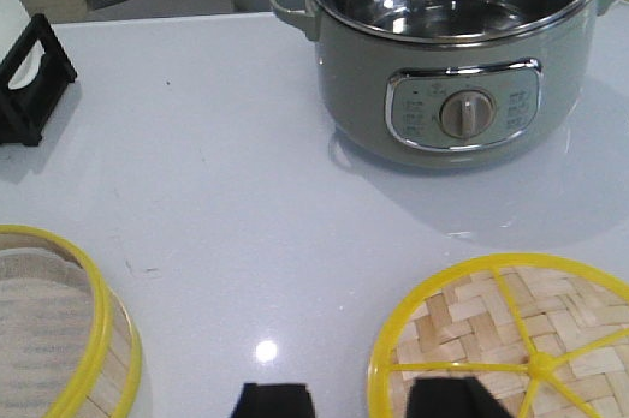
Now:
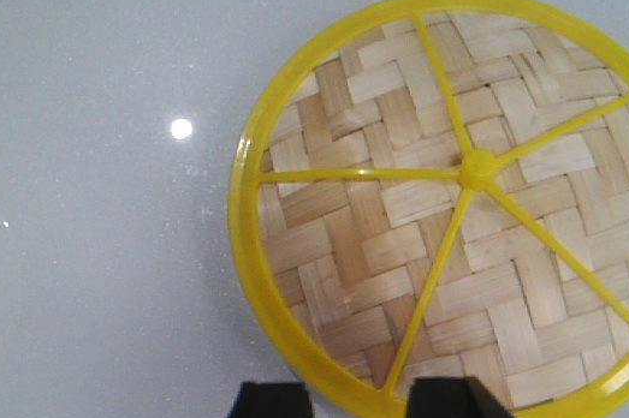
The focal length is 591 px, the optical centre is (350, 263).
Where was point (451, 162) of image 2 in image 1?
[522, 361]
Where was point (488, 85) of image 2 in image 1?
[545, 313]
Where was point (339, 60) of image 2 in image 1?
[442, 295]
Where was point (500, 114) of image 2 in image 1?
[554, 332]
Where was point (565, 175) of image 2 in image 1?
[603, 374]
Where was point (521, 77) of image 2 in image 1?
[567, 309]
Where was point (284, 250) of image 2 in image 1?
hidden
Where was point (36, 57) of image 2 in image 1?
[242, 288]
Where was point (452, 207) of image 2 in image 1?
[524, 391]
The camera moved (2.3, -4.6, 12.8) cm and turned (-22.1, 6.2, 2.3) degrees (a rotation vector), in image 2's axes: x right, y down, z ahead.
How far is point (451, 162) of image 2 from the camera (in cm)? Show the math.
Match in image 1: (522, 361)
Lens distortion: small
With the camera's turn undone = (522, 361) rotated by (22.1, -6.2, -2.3) degrees = (455, 125)
Disparity in y = 125 − 162 = -37 px
Pixels from centre = 125 − 263 = -138 px
Depth = (focal length × move down − pixels from centre × move ahead) / disparity = (591 × (-4.6) − (-138) × 12.8) / (-37) = (-2718.6 − (-1766.4)) / (-37) = -952.2 / (-37) = 25.7 cm
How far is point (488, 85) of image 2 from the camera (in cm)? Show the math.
Match in image 1: (545, 313)
Lens distortion: small
With the camera's turn undone = (545, 313) rotated by (22.1, -6.2, -2.3) degrees = (480, 74)
Disparity in y = 74 − 85 = -11 px
Pixels from centre = 74 − 263 = -189 px
Depth = (focal length × move down − pixels from centre × move ahead) / disparity = (591 × (-4.6) − (-189) × 12.8) / (-11) = (-2718.6 − (-2419.2)) / (-11) = -299.4 / (-11) = 27.2 cm
